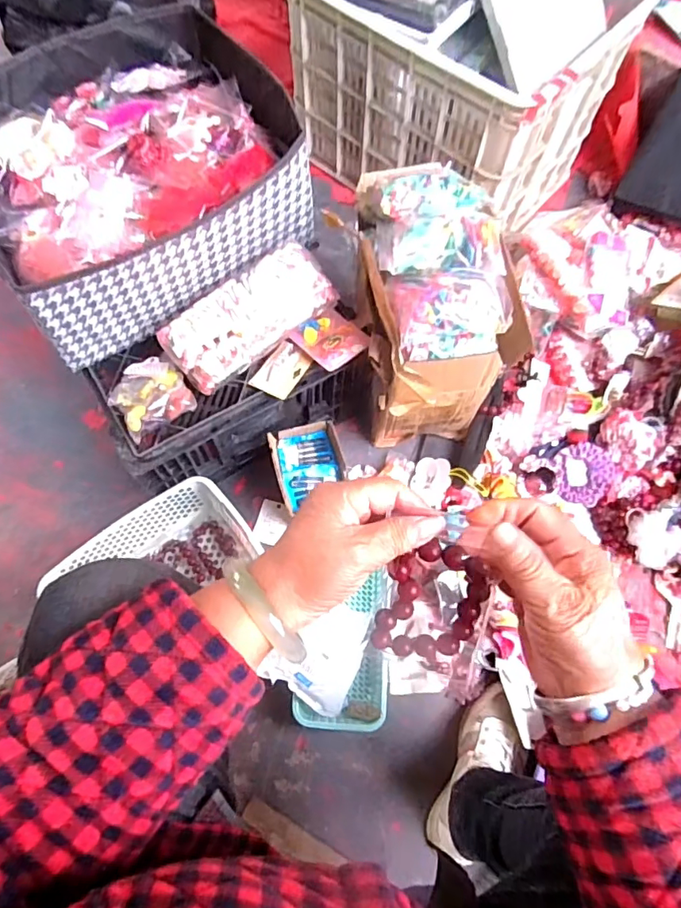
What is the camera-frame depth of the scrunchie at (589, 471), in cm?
85.3
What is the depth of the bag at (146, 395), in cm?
68.9
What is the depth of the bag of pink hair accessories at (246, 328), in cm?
69.2
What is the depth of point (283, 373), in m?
0.719
